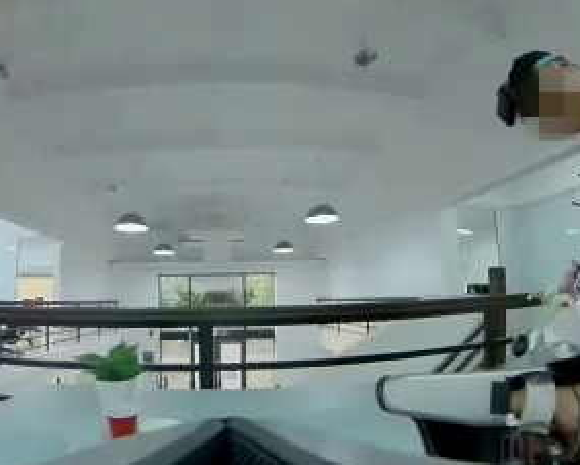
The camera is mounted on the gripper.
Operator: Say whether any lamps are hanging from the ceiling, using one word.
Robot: Yes
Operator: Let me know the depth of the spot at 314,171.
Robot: ~5.92 m
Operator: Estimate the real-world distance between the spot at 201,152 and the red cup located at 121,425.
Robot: ~4.93 m
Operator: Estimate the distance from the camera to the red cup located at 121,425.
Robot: ~0.46 m
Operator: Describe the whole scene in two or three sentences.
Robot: The view looks across a bright, white indoor space with a curved-looking ceiling, hanging dome lamps and a large glass window or doorway at the far end. A dark railing crosses the middle, with a small potted plant in front of it on the left. On the right are a white and black device and part of a person whose face is blurred out.
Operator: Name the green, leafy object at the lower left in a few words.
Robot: A small potted plant
